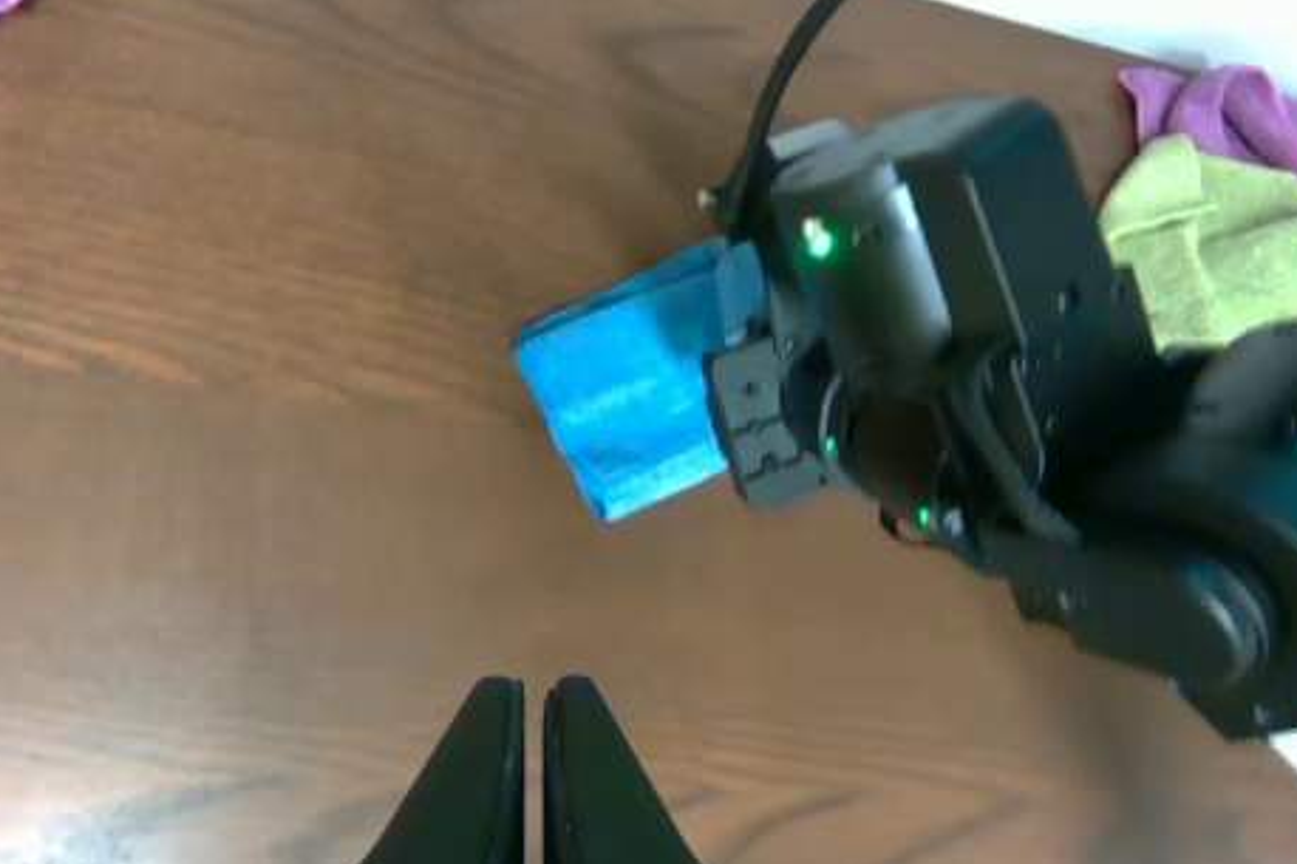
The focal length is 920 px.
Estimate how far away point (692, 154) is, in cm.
57.3
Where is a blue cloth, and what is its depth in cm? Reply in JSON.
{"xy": [613, 352], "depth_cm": 47.8}
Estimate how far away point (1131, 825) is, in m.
0.54
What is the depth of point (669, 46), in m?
0.59
